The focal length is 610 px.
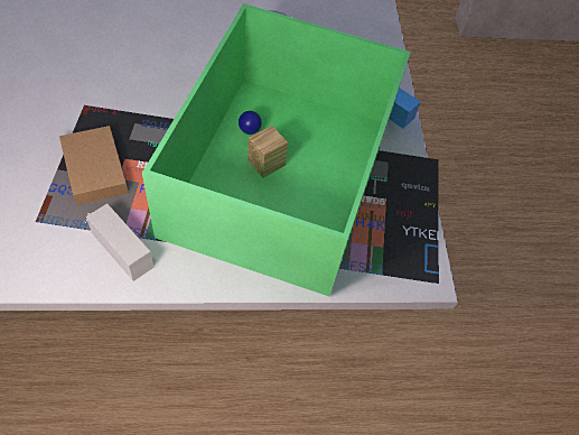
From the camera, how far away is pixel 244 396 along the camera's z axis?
1.556 meters

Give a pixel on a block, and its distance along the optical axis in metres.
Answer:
(267,151), 1.026 metres

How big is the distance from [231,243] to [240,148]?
0.246 metres

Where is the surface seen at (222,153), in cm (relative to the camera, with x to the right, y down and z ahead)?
(-12.1, -11.5, 109.9)

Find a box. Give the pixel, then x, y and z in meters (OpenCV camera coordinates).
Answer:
(93, 165), at (-0.329, -0.087, 1.025)

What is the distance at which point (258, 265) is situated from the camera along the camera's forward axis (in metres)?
0.952

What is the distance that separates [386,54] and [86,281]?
620mm

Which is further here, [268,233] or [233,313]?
[233,313]

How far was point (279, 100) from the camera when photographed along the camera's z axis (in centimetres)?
118.4

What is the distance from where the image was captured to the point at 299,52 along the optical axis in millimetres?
1107

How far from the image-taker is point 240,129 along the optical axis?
1134 millimetres

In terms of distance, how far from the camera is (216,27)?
1291 millimetres

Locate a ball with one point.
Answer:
[250, 122]

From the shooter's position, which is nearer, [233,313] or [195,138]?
[195,138]

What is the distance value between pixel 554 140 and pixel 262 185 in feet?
4.884

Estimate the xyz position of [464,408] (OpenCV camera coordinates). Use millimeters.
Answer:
(463, 506, 1588)

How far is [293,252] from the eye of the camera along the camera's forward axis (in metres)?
0.888

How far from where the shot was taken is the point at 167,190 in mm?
865

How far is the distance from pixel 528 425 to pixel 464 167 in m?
0.862

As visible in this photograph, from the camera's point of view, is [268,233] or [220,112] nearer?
[268,233]
